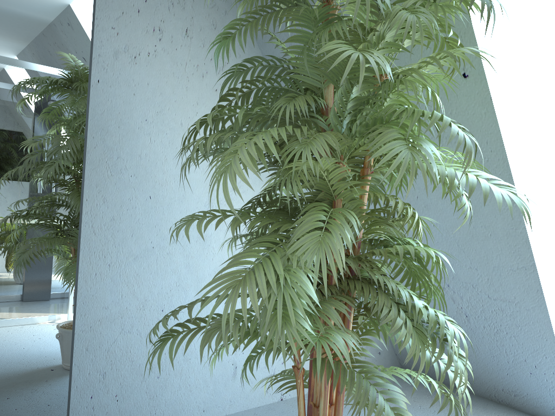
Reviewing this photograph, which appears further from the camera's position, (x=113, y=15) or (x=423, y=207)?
(x=423, y=207)

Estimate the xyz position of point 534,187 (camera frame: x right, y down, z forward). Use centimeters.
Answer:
(109, -9, 205)

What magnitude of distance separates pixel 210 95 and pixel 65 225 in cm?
89

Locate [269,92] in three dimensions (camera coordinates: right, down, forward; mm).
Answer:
(-26, -354, 1470)

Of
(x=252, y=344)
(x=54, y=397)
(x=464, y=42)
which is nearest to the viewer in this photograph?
(x=464, y=42)

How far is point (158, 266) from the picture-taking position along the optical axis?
2.18 m

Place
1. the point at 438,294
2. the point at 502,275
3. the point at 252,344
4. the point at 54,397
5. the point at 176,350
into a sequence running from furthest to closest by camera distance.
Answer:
the point at 252,344, the point at 502,275, the point at 54,397, the point at 438,294, the point at 176,350

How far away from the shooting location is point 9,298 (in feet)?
5.95

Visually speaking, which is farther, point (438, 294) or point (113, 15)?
point (113, 15)

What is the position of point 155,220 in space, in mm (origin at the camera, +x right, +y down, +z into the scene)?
(-549, 55, 2158)

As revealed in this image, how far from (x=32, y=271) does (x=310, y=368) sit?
1158mm

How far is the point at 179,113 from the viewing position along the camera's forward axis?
221 centimetres

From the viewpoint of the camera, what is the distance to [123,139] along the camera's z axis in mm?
2054

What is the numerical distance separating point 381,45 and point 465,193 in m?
0.43

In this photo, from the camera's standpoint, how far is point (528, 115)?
1991mm

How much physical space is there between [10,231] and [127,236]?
45 centimetres

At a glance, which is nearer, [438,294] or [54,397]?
[438,294]

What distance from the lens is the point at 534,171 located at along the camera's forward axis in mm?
2044

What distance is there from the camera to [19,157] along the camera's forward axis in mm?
1818

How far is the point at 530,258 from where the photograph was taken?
82.3 inches

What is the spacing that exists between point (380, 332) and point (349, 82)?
7.55ft

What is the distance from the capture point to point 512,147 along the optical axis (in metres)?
1.91

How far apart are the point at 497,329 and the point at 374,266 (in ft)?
5.04
